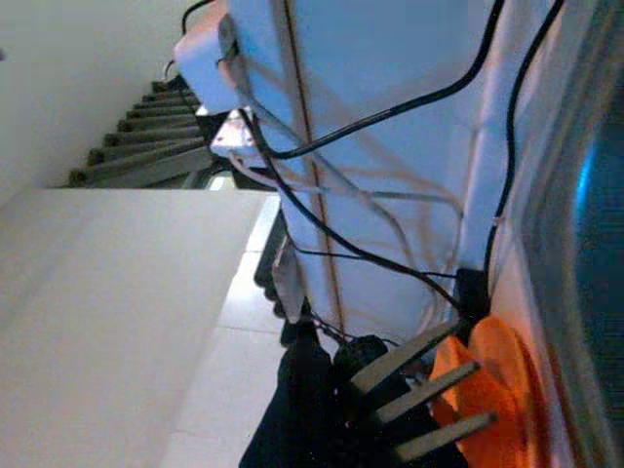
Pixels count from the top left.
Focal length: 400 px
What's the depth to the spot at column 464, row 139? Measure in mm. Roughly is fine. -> 353 millimeters
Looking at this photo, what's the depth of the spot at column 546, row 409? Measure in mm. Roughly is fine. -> 268 millimeters
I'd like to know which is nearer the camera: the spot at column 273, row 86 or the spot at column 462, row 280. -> The spot at column 273, row 86
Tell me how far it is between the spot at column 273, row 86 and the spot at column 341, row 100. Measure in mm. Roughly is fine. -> 64 millimeters
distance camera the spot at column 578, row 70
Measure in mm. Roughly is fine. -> 224 millimeters
